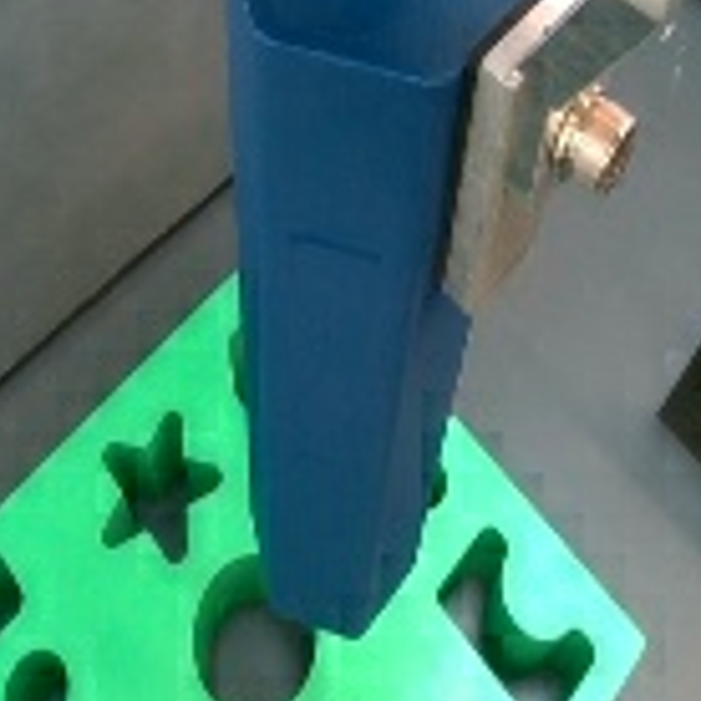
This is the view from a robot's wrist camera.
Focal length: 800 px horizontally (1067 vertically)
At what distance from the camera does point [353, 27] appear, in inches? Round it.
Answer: Its depth is about 5 in.
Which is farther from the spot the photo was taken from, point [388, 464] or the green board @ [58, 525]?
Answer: The green board @ [58, 525] is deeper.
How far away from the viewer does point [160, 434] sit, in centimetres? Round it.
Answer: The camera is 38 cm from point [160, 434].
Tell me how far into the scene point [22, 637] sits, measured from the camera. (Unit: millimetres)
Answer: It's 333 mm away.
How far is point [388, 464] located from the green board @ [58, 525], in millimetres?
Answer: Roughly 229 mm in a straight line.
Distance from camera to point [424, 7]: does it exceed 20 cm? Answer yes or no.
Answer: no
